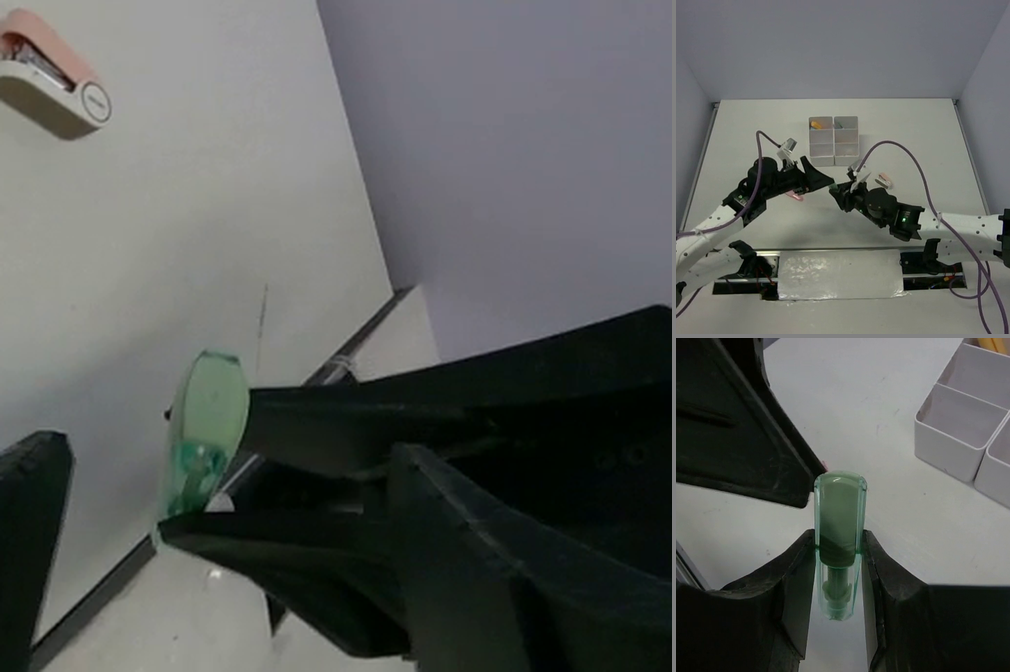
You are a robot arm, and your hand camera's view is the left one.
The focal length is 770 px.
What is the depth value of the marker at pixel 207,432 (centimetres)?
14.5 centimetres
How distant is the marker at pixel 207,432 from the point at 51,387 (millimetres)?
263 millimetres
